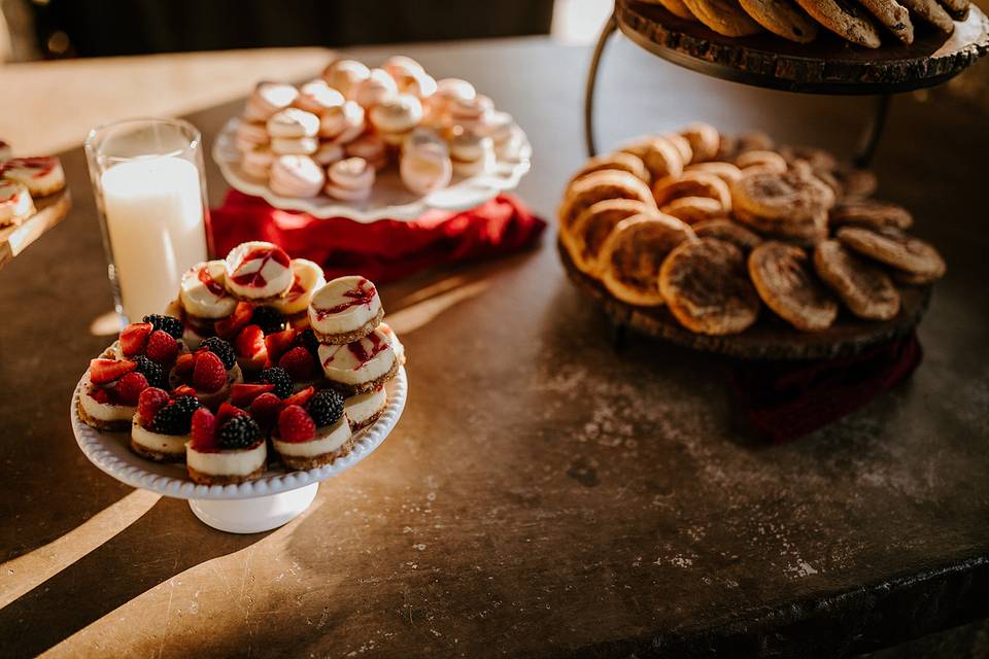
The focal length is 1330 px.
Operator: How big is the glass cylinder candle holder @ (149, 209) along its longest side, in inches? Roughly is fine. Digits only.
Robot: 6
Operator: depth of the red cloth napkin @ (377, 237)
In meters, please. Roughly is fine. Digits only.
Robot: 1.17
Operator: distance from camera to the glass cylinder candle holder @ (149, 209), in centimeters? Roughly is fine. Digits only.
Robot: 102
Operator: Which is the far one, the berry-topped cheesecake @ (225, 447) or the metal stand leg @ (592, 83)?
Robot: metal stand leg
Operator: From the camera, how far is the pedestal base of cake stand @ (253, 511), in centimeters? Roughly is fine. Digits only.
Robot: 92
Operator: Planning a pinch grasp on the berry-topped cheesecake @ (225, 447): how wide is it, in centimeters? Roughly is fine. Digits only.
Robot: 5
